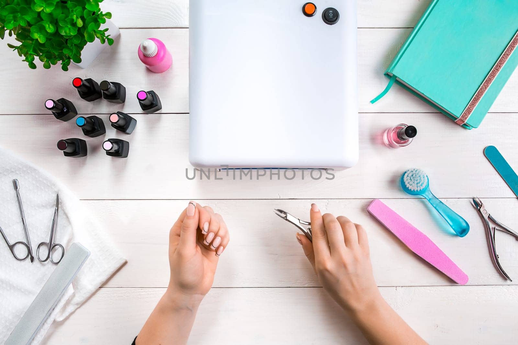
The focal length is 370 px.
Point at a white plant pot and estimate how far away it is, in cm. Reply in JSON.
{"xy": [97, 45], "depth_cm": 53.7}
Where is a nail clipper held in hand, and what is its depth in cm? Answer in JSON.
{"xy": [296, 222], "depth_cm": 49.2}
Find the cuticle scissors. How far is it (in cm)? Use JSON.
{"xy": [50, 241], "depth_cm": 51.2}
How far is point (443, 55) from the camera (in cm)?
52.3
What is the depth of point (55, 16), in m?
0.428
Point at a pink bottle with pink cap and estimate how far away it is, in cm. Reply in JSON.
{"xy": [155, 55], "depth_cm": 49.7}
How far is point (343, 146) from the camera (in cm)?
43.7
